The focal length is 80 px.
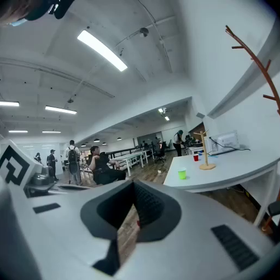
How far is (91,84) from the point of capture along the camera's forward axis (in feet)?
7.34

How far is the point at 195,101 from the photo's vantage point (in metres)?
1.90

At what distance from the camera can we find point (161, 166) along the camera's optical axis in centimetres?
349.7

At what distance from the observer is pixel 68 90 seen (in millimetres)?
2056

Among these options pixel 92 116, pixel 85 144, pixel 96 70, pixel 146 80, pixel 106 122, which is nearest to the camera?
pixel 96 70

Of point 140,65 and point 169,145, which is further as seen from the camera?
point 169,145

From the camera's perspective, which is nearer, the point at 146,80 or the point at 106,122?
the point at 146,80

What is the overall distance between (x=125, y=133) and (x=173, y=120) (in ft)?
11.04

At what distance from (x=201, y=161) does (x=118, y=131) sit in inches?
199.44

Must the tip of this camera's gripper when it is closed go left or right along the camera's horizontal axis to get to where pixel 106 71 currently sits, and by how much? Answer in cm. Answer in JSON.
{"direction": "left", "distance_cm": 97.1}

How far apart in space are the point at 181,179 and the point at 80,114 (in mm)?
5413

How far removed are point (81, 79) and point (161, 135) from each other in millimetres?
5092

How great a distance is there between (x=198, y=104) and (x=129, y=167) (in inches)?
153.87

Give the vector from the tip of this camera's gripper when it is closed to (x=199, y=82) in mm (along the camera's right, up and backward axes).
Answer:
(1431, 1370, -1376)

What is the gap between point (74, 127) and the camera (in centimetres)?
487.3

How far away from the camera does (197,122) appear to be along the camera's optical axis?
117.26 inches

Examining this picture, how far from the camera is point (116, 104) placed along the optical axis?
10.347 ft

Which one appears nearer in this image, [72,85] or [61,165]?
[72,85]

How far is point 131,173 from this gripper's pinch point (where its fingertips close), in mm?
3440

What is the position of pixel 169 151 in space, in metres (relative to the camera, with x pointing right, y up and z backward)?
(2.170, -0.816, -5.864)

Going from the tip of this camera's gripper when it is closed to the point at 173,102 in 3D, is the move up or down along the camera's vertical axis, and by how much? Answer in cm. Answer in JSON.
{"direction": "up", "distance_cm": 117.0}

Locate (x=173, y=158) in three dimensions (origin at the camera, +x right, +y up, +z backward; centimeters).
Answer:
(57.4, -31.2, -135.5)

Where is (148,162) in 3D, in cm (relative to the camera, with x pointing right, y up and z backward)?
(48.7, -128.4, -459.9)

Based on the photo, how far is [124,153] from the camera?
175.58 inches

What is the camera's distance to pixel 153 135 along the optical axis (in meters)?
5.36

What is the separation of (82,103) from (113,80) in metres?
2.01

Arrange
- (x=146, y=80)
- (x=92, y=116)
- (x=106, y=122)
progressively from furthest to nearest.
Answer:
(x=92, y=116)
(x=106, y=122)
(x=146, y=80)
